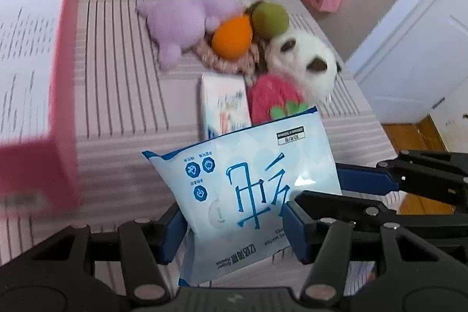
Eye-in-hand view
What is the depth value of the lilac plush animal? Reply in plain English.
The lilac plush animal appears at a camera distance of 279 mm.

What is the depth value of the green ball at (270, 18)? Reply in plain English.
The green ball at (270, 18) appears at a camera distance of 281 mm.

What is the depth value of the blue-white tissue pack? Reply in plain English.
The blue-white tissue pack appears at a camera distance of 151 mm.

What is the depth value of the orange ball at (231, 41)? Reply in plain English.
The orange ball at (231, 41) appears at a camera distance of 289 mm.

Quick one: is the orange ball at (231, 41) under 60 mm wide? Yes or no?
Yes

